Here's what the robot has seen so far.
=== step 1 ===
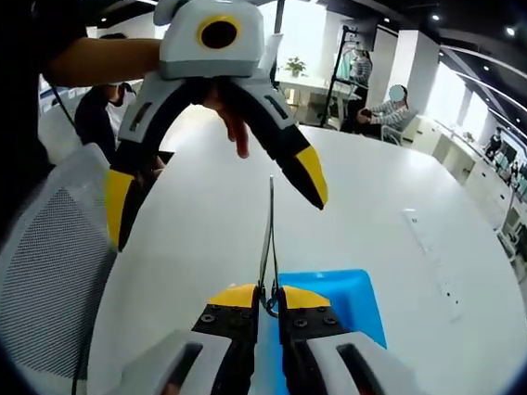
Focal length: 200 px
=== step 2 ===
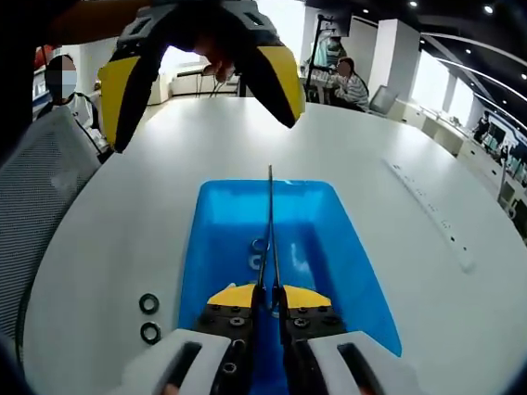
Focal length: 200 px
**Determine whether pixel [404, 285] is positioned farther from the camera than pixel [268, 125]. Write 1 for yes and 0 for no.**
0

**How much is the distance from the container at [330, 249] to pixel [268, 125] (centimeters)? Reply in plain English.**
About 36 centimeters, straight-line.

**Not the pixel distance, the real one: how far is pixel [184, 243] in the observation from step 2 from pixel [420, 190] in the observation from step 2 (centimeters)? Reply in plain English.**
Straight line: 40 centimeters.

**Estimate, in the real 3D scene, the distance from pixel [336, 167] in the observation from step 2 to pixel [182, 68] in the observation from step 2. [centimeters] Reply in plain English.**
The distance is about 450 centimeters.

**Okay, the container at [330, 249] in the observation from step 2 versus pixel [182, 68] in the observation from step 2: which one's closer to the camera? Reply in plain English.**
The container at [330, 249] in the observation from step 2, it seems.

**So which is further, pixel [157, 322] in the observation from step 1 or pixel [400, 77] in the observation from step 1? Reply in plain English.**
Pixel [400, 77] in the observation from step 1 is deeper.

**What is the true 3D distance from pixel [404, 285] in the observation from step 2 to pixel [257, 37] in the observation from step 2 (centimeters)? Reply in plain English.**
It comes to 24 centimeters.

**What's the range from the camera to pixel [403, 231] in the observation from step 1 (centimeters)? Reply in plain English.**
The camera is 34 centimeters from pixel [403, 231] in the observation from step 1.

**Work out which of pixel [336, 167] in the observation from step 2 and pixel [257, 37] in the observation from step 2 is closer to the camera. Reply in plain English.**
I'd say pixel [257, 37] in the observation from step 2.

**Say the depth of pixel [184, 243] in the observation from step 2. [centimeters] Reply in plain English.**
Somewhere near 18 centimeters.

